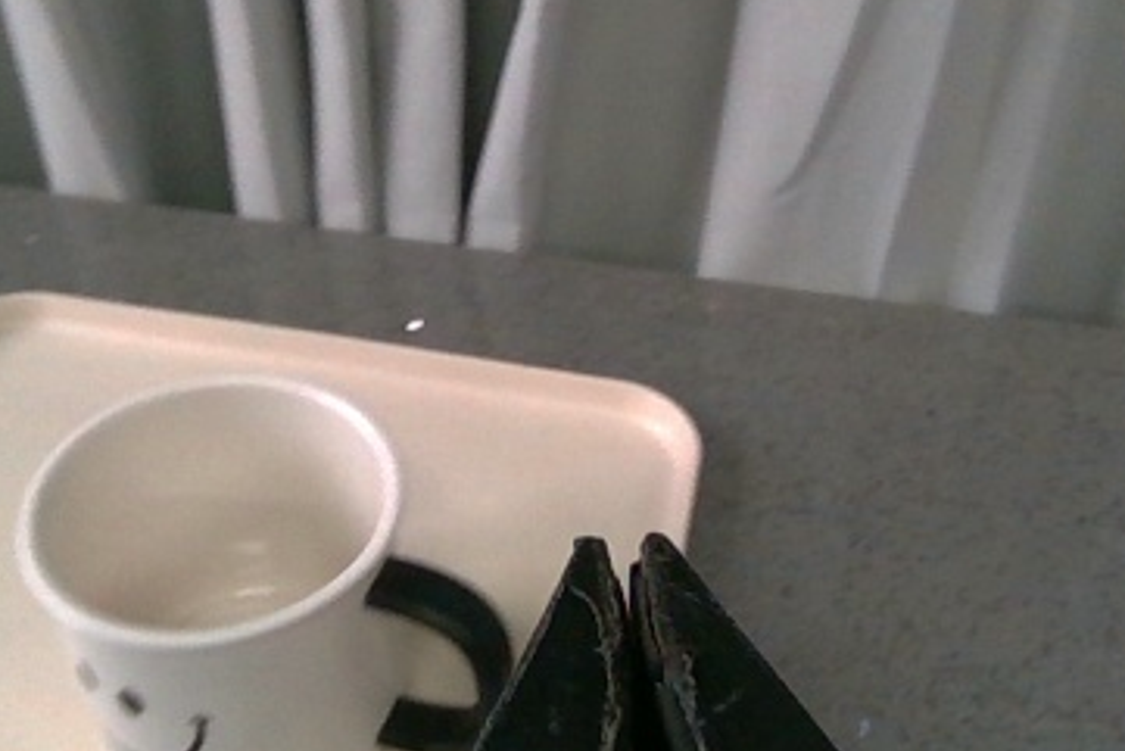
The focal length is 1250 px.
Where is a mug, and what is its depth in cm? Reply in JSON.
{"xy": [207, 531], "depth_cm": 36.1}
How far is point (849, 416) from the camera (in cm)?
47.5
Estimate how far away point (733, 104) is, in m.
0.494
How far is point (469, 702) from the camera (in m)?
0.361
